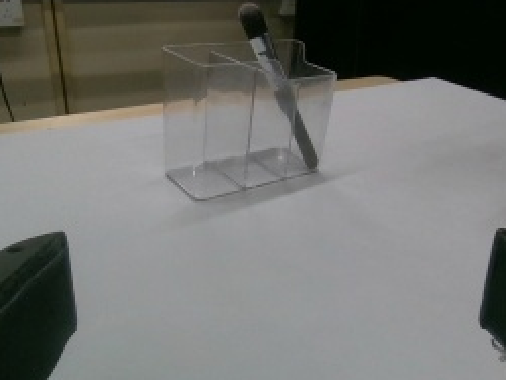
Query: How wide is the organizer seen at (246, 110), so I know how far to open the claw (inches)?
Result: About 5.2 in.
